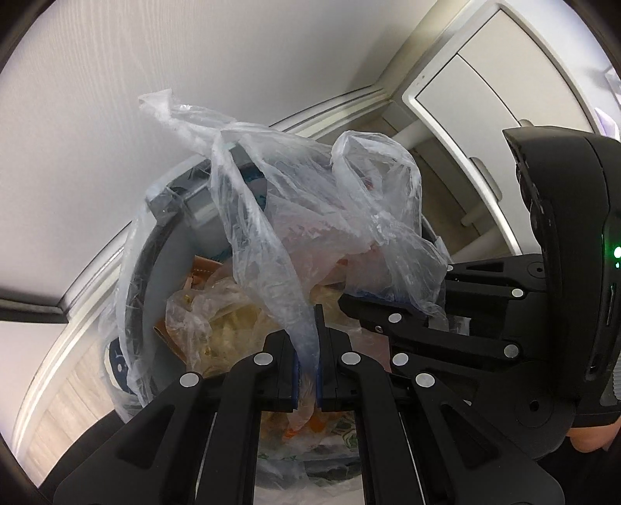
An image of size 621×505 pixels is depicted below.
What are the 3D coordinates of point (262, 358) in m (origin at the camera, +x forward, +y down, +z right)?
(0.075, 0.036, -0.015)

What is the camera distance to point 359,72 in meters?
0.413

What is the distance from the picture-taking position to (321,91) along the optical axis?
1.303 ft

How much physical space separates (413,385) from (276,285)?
2.21 inches

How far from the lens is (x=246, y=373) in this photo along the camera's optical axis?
6.6 centimetres

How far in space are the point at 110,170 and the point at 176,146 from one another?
0.095 m

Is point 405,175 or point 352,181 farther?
point 405,175

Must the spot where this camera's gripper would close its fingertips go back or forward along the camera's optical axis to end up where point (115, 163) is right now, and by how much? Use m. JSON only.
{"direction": "forward", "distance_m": 0.055}

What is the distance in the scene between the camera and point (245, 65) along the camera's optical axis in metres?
0.213

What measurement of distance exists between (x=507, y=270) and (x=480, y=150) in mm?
249

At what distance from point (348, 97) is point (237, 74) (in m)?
0.377

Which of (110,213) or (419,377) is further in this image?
(110,213)

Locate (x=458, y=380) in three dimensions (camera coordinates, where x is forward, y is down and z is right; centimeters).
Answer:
(7.1, 5.0, 5.9)

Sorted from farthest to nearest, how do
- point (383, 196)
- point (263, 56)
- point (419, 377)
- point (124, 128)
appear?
point (263, 56) > point (124, 128) > point (383, 196) > point (419, 377)

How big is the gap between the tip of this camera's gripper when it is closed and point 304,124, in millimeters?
446

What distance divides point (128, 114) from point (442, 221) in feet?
2.557

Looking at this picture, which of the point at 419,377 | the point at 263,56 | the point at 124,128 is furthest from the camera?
the point at 263,56

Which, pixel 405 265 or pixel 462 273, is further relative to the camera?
pixel 462 273

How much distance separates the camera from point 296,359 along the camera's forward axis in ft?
0.261

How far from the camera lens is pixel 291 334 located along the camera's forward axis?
0.273ft

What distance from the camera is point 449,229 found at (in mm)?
658

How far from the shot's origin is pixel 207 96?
21.8 centimetres

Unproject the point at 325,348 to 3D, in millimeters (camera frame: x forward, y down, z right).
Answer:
(82, 35, 6)

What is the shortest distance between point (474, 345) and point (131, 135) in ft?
1.043

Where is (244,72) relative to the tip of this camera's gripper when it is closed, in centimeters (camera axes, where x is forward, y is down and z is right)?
(9.3, -25.5, -7.7)

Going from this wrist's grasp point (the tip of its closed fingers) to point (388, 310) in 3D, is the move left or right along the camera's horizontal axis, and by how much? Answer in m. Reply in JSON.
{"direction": "right", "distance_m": 0.038}

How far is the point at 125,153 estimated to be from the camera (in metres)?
0.189
